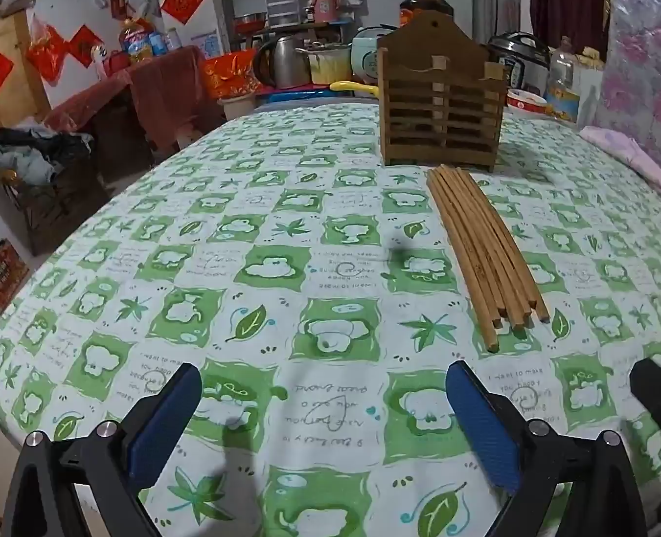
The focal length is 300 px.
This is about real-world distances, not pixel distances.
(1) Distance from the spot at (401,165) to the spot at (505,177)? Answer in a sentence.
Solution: I'd say 0.129m.
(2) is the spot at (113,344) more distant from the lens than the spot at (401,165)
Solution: No
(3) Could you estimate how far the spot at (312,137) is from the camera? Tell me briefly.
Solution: About 0.423m from the camera.
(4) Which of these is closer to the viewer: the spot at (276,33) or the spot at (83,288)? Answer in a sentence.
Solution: I'd say the spot at (83,288).
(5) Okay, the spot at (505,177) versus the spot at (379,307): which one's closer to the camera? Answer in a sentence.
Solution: The spot at (379,307) is nearer the lens.
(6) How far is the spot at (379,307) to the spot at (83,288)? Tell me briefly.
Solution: Approximately 0.232m.
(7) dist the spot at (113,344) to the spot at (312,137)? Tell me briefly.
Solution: Somewhere around 0.384m.
